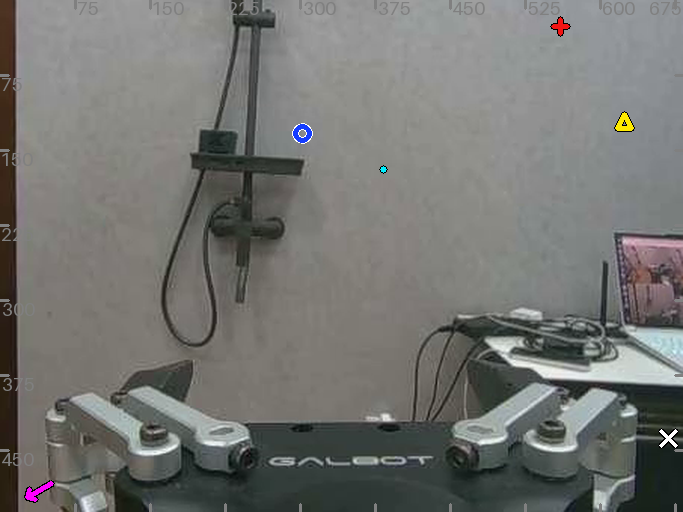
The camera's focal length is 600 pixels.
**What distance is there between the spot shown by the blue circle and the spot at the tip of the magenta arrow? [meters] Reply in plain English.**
Just about 1.24 metres.

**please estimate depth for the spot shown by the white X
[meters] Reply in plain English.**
I'd estimate 1.18 metres.

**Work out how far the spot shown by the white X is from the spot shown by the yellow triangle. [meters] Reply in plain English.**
Just about 0.84 metres.

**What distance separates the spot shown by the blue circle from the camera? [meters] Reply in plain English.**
Estimated at 1.55 metres.

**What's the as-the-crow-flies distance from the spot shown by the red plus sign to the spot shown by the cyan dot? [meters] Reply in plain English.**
~0.59 metres

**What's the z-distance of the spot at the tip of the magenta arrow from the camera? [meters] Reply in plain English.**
Estimated at 1.58 metres.

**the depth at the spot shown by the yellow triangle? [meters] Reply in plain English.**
1.61 metres.

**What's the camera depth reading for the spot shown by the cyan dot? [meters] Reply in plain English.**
The depth is 1.58 metres.

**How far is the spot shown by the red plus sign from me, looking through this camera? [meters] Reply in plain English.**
About 1.57 metres.

